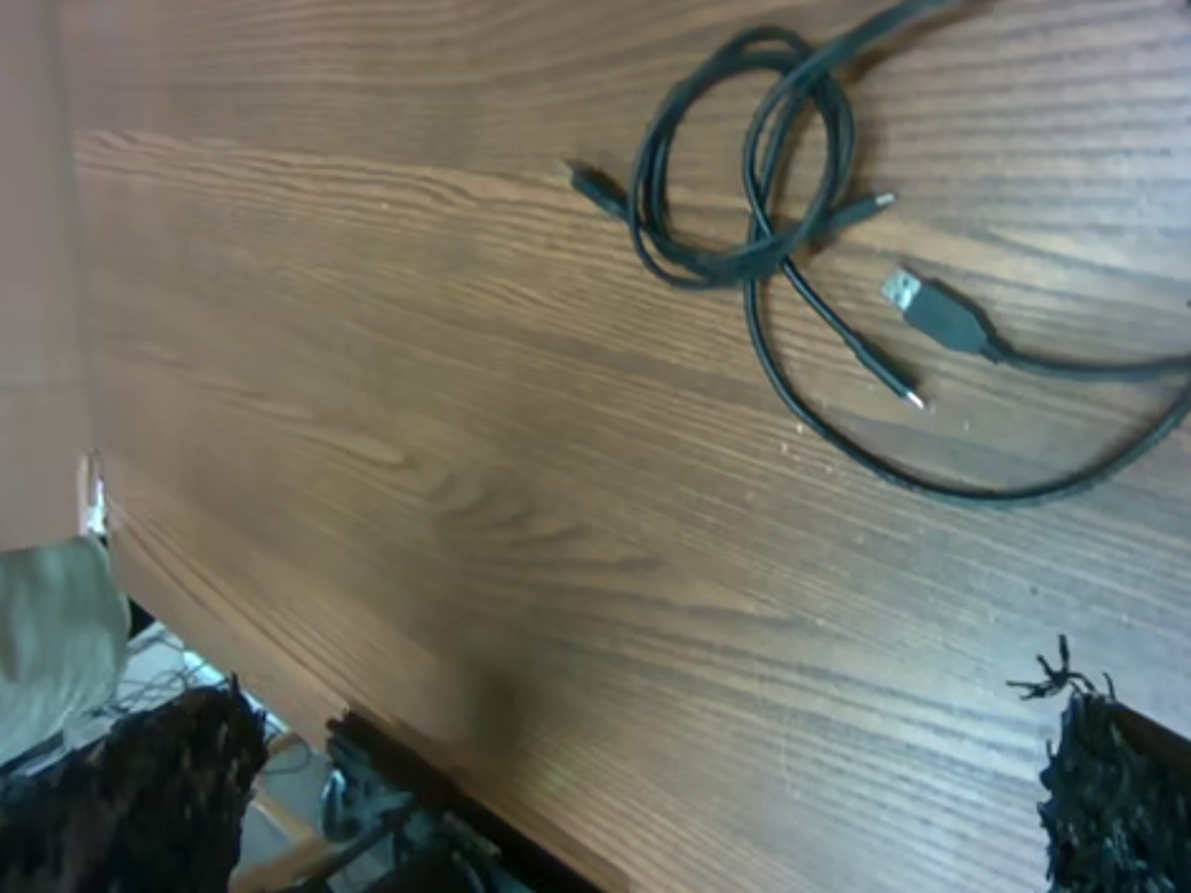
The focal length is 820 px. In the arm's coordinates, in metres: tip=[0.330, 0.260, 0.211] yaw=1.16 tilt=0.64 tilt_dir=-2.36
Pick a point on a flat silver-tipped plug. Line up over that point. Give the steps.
Flat silver-tipped plug: at (936, 304)
Where the gripper would land: (1042, 429)
Error right in the picture ≈ -0.035 m
Error up in the picture ≈ 0.040 m
Picture right, in the arm's axes = (cos(yaw), sin(yaw)) = (cos(1.16), sin(1.16)) = (0.399, 0.917)
Picture up, in the arm's axes = (-sin(yaw), cos(yaw)) = (-0.917, 0.399)
Move = error right × picture right + error up × picture up = -0.035 × (0.399, 0.917) + 0.040 × (-0.917, 0.399) = (-0.051, -0.016) m
New position = tip + move = (0.330, 0.260) + (-0.051, -0.016) = (0.279, 0.244) m
Length of the move = √((-0.051)² + (-0.016)²) = 0.053 m
Lined up to begin with (within 0.02 m)? 0.053 ≥ 0.02, so no
